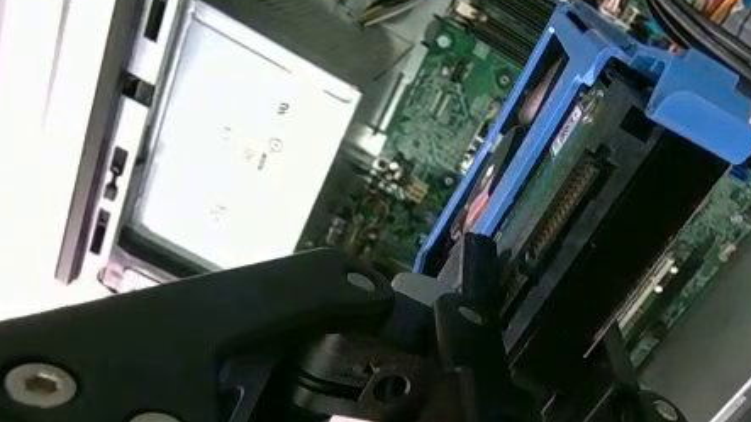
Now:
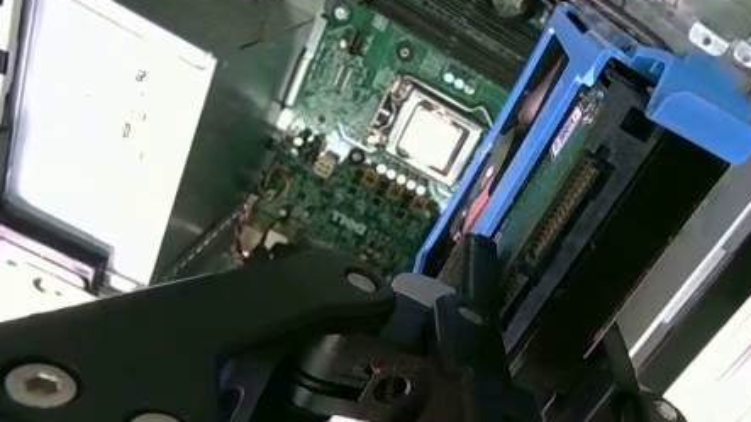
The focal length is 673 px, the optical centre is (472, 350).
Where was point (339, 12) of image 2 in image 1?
[442, 40]
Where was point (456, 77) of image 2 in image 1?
hidden
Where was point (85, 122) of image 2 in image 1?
[221, 153]
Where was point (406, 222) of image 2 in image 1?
hidden
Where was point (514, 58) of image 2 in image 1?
hidden
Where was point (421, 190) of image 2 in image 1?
hidden
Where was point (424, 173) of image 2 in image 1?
hidden
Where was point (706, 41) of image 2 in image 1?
out of view
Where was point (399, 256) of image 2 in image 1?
hidden
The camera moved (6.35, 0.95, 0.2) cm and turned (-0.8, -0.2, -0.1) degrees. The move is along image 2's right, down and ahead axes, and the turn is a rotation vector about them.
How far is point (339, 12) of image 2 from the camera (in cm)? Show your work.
In image 1: (442, 40)
Lens distortion: small
Corrected for the turn = (442, 40) rotated by (0.8, 0.2, 0.1) degrees = (445, 29)
Parallax in x = 445 - 339 = 106 px
Pixels from centre = 445 - 472 = -27 px
Depth = (focal length * move right - pixels from centre * move ahead) / parallax = (673 * 6.35 - (-27) * 0.2) / 106 = (4273.55 - (-5.4)) / 106 = 4278.95 / 106 = 40.4 cm
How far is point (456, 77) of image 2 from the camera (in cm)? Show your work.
In image 1: hidden, so can't triangulate
Estimated depth: about 41.7 cm
